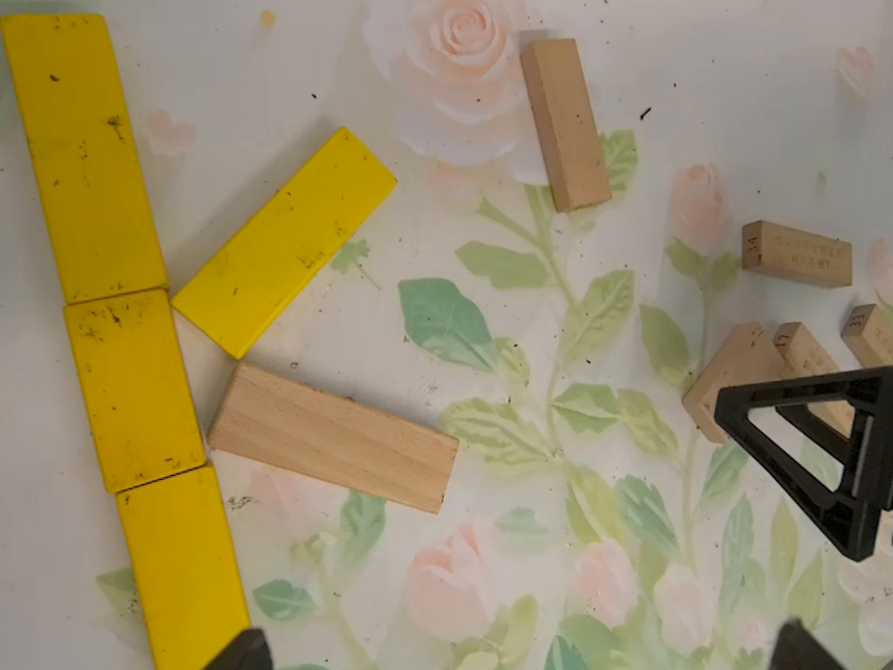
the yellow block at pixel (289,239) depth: 23.0 centimetres
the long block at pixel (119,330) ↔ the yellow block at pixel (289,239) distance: 6.2 centimetres
